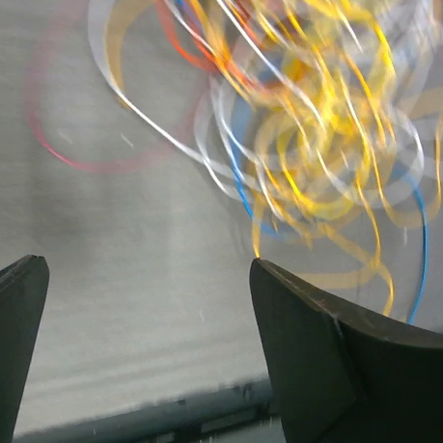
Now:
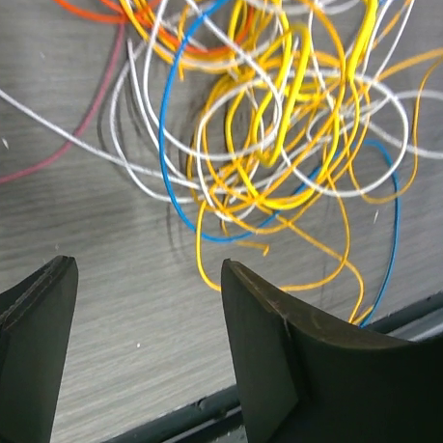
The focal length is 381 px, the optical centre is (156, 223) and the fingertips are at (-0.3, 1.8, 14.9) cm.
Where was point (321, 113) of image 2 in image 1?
[357, 147]
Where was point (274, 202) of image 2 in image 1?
[315, 204]
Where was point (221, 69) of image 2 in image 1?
[277, 100]
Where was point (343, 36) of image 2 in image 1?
[369, 83]
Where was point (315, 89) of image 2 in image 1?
[350, 126]
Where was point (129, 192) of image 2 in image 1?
[206, 189]
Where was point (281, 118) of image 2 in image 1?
[323, 140]
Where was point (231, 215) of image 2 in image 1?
[281, 209]
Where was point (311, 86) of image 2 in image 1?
[347, 124]
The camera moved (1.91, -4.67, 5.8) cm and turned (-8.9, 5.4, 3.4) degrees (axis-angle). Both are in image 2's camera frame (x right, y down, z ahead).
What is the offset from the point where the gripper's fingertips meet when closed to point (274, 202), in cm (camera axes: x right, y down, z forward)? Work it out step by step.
In image 1: (315, 204)
Lens distortion: small
With the camera's turn undone = (315, 204) rotated by (8.9, -5.4, -3.4) degrees = (274, 137)
Disparity in y = 137 − 202 = -65 px
Pixels from centre = 137 − 223 = -86 px
Depth = (focal length × move down − pixels from centre × move ahead) ÷ disparity = (381 × (-4.67) − (-86) × 5.8) ÷ (-65) = (-1779.27 − (-498.8)) ÷ (-65) = -1280.47 ÷ (-65) = 19.7 cm
Right of the camera = (x − centre x) × depth ÷ focal length = (274 − 156) × 19.7 ÷ 381 = 6.1 cm
Down from the camera = (y − centre y) × depth ÷ focal length = (202 − 223) × 19.7 ÷ 381 = -1.1 cm
From the fingertips = (right, down, depth) − fingertips = (6.1, -1.1, 19.7) − (-0.3, 1.8, 14.9) = (6.4, -2.9, 4.8) cm
If I closed now, would that point be between the fingertips? no
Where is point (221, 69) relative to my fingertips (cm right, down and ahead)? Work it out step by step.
In image 1: (277, 100)
Lens distortion: small
With the camera's turn undone = (277, 100) rotated by (8.9, -5.4, -3.4) degrees = (236, 28)
Disparity in y = 28 − 69 = -41 px
Pixels from centre = 28 − 223 = -195 px
Depth = (focal length × move down − pixels from centre × move ahead) ÷ disparity = (381 × (-4.67) − (-195) × 5.8) ÷ (-41) = (-1779.27 − (-1131)) ÷ (-41) = -648.27 ÷ (-41) = 15.8 cm
Right of the camera = (x − centre x) × depth ÷ focal length = (221 − 156) × 15.8 ÷ 381 = 2.7 cm
Down from the camera = (y − centre y) × depth ÷ focal length = (69 − 223) × 15.8 ÷ 381 = -6.4 cm
From the fingertips = (right, down, depth) − fingertips = (2.7, -6.4, 15.8) − (-0.3, 1.8, 14.9) = (3.0, -8.2, 0.9) cm
If I closed now, would that point be between the fingertips? no
